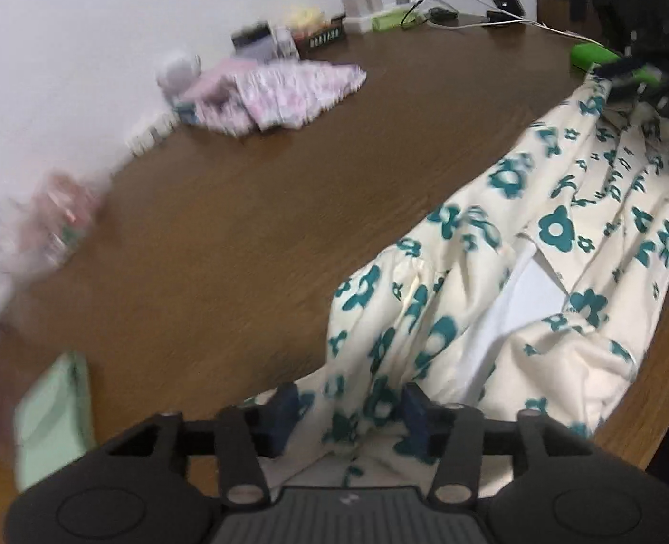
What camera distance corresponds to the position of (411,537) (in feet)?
0.146

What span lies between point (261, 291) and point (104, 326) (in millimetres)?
198

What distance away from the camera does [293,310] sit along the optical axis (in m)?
0.251

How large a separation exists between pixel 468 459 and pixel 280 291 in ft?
0.697

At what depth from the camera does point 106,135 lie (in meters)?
0.601

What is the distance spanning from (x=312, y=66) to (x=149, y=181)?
1.036 ft

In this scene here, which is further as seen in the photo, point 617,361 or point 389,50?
point 389,50

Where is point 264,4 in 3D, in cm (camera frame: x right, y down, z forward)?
(-15.5, -57.3, 59.0)

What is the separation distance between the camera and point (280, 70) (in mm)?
504

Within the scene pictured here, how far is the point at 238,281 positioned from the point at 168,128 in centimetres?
52.5

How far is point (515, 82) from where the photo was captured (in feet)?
1.223

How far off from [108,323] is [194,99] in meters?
0.403

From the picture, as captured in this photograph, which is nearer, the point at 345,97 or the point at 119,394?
the point at 119,394

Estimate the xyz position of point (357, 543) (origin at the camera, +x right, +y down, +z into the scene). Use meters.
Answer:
(0.003, 0.042, 0.044)

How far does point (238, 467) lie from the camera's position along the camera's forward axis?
0.218 ft

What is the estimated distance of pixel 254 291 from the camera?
27.4 cm

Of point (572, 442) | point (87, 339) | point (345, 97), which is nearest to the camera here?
point (572, 442)

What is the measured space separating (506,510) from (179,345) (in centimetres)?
26.8

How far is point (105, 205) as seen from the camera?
527 mm

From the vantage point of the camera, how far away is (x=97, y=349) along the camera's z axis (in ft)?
0.987

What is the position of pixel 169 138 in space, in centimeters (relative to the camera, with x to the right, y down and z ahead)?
(-31.8, -26.2, 60.5)

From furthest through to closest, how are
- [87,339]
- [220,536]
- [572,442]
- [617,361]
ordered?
[87,339] → [617,361] → [572,442] → [220,536]

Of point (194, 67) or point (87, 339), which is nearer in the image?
point (87, 339)
